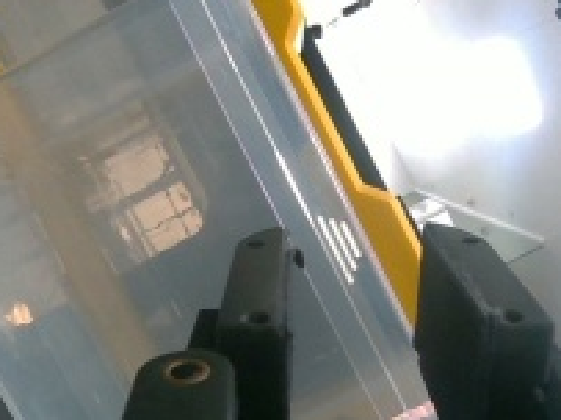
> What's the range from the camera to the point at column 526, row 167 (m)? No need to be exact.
Its depth is about 3.23 m.
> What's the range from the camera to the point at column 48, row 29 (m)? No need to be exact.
Its depth is about 0.21 m.
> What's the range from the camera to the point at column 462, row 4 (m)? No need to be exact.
Its depth is about 3.08 m.
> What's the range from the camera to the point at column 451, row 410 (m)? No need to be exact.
Its depth is about 0.09 m.
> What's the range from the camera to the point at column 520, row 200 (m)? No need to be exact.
Its depth is about 3.29 m.
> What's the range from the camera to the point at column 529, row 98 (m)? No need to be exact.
Its depth is about 3.13 m.
